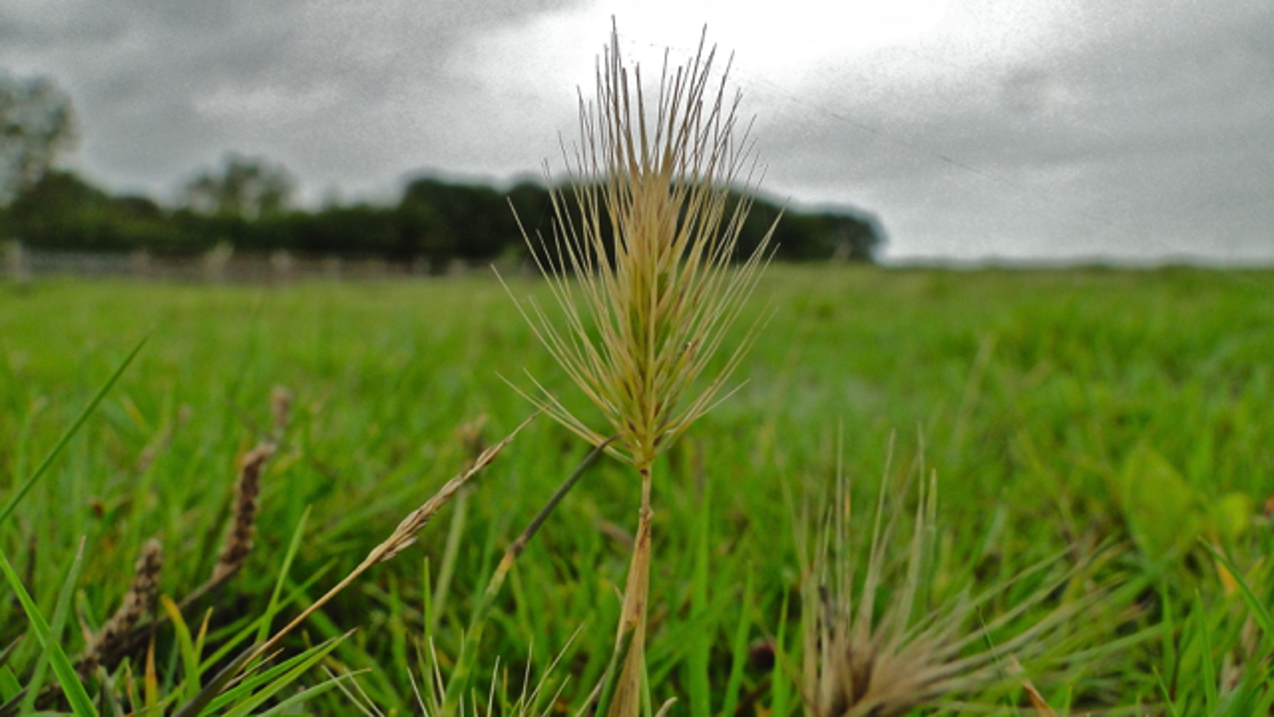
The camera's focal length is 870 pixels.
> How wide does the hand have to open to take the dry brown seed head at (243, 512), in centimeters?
Roughly 0.7 cm.
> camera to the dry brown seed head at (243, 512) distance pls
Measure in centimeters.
Roughly 25.8 cm.
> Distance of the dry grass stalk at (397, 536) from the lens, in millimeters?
Roughly 154 mm.
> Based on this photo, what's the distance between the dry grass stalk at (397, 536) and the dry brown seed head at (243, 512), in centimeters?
Roughly 12.8 cm.
